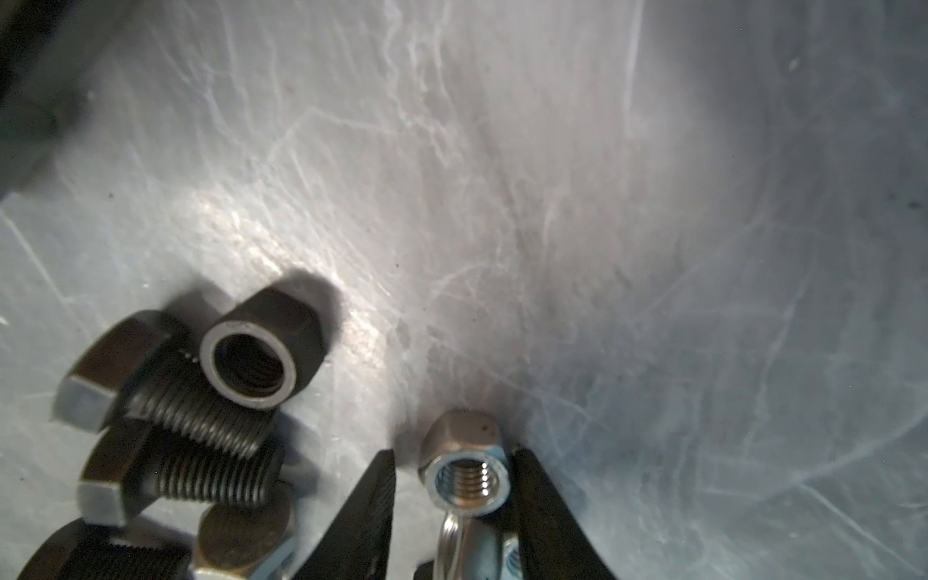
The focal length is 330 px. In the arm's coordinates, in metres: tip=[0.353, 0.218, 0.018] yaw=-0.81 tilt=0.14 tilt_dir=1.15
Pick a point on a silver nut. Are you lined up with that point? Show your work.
Silver nut: at (462, 456)
Where the gripper would land: (450, 467)
Offset right in the image ~ 0.003 m
Offset up in the image ~ 0.012 m
Image right, in the arm's axes = (cos(yaw), sin(yaw)) = (cos(-0.81), sin(-0.81)) = (0.689, -0.724)
Image up, in the arm's axes = (-sin(yaw), cos(yaw)) = (0.724, 0.689)
Move = offset right * image right + offset up * image up = 0.003 * (0.689, -0.724) + 0.012 * (0.724, 0.689) = (0.011, 0.006) m
Goal = tip + move = (0.353, 0.218) + (0.011, 0.006) = (0.364, 0.224) m
Distance to move = sqrt(0.011**2 + 0.006**2) = 0.013 m
Lined up (within 0.02 m)? 0.013 < 0.02, so yes
